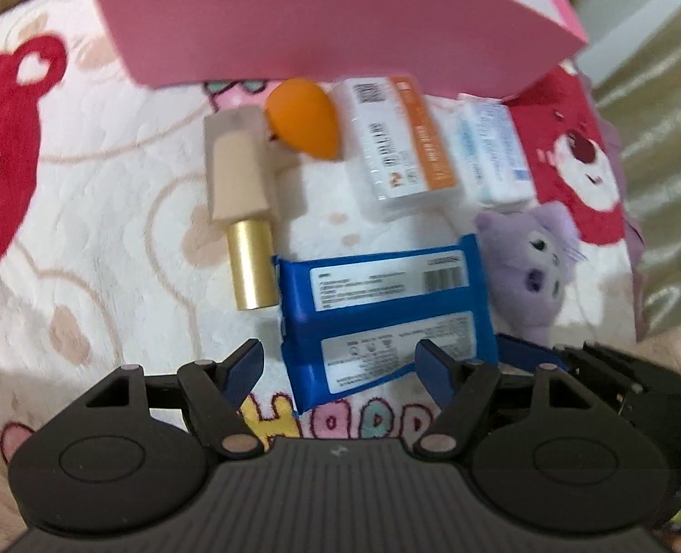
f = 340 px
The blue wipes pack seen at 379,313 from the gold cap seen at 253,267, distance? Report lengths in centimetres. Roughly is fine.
Roughly 6cm in a straight line.
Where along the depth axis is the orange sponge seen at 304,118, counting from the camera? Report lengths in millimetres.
It's roughly 160mm from the lens.
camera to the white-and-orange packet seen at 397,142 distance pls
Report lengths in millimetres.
It's roughly 159mm from the lens.
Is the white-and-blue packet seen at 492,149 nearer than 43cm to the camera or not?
yes
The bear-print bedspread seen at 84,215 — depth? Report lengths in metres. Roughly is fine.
0.14m.
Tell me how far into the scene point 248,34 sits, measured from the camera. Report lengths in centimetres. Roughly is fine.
Roughly 14cm.
